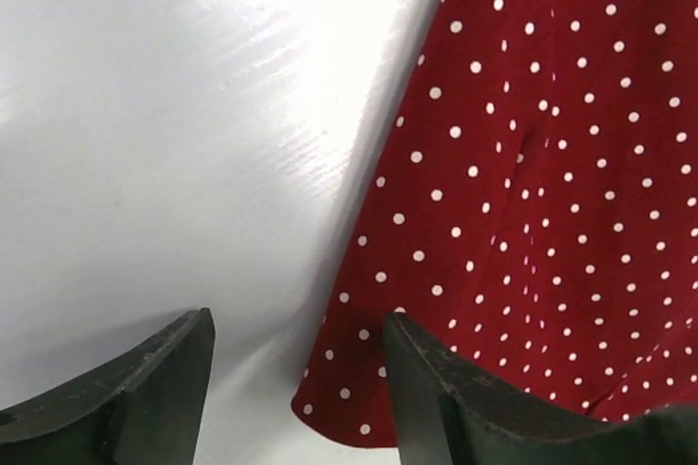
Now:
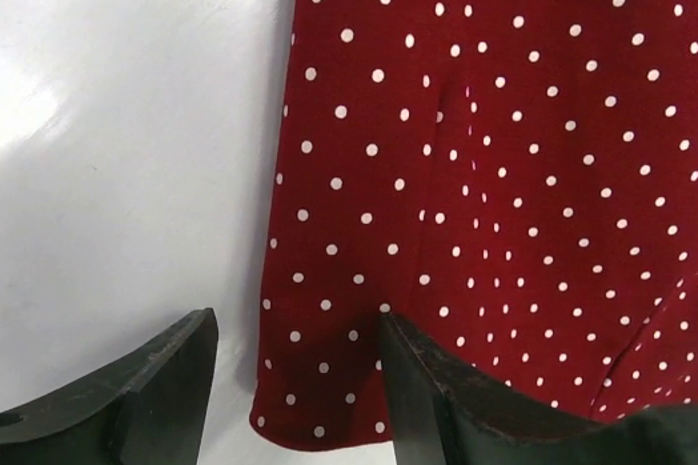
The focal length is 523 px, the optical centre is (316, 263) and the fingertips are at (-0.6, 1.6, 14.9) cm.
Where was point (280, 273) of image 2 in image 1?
[364, 269]
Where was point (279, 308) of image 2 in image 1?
[355, 303]
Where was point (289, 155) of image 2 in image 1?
[396, 162]
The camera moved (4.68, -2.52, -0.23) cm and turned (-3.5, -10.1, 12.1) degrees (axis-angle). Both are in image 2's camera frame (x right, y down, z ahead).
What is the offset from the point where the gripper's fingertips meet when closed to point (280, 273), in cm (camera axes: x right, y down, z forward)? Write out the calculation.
Match in image 1: (364, 269)
Lens distortion: small
With the camera's turn undone = (364, 269) rotated by (3.5, 10.1, -12.1) degrees = (456, 216)
Disparity in x = 456 − 280 = 176 px
Pixels from centre = 456 − 316 = 140 px
Depth = (focal length × move right − pixels from centre × move ahead) / disparity = (523 × 4.68 − 140 × (-0.23)) / 176 = (2447.64 − (-32.2)) / 176 = 2479.84 / 176 = 14.1 cm
Right of the camera = (x − centre x) × depth / focal length = (280 − 316) × 14.1 / 523 = -1.0 cm
Down from the camera = (y − centre y) × depth / focal length = (273 − 263) × 14.1 / 523 = 0.3 cm
Offset = (right, down, depth) − fingertips = (-1.0, 0.3, 14.1) − (-0.6, 1.6, 14.9) = (-0.4, -1.3, -0.8) cm
Between the fingers? maybe
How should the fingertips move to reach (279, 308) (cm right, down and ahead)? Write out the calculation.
Match in image 1: (355, 303)
Lens distortion: small
With the camera's turn undone = (355, 303) rotated by (3.5, 10.1, -12.1) degrees = (453, 253)
Disparity in x = 453 − 279 = 174 px
Pixels from centre = 453 − 316 = 137 px
Depth = (focal length × move right − pixels from centre × move ahead) / disparity = (523 × 4.68 − 137 × (-0.23)) / 174 = (2447.64 − (-31.51)) / 174 = 2479.15 / 174 = 14.2 cm
Right of the camera = (x − centre x) × depth / focal length = (279 − 316) × 14.2 / 523 = -1.0 cm
Down from the camera = (y − centre y) × depth / focal length = (308 − 263) × 14.2 / 523 = 1.2 cm
Offset = (right, down, depth) − fingertips = (-1.0, 1.2, 14.2) − (-0.6, 1.6, 14.9) = (-0.4, -0.4, -0.7) cm
Between the fingers? yes
